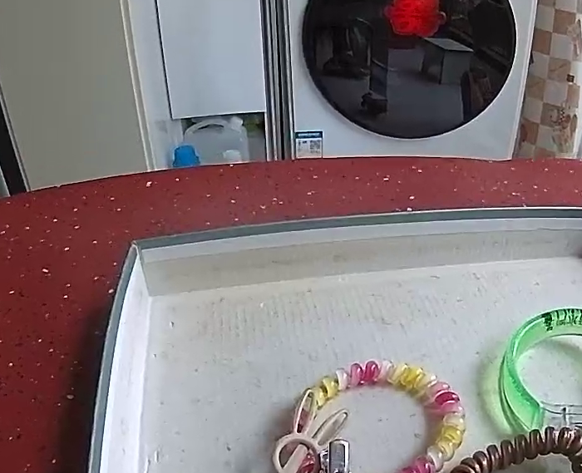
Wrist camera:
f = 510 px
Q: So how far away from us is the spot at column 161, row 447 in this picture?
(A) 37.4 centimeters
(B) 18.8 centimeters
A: B
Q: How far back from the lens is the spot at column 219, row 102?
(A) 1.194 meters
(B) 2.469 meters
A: A
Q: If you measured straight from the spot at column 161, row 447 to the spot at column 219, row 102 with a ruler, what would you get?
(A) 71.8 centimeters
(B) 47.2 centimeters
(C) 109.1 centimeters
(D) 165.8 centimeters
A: C
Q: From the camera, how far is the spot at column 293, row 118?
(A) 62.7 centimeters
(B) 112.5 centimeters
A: B
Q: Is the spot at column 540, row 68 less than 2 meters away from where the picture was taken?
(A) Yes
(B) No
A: A
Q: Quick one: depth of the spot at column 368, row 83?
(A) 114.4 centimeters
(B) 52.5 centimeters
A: A
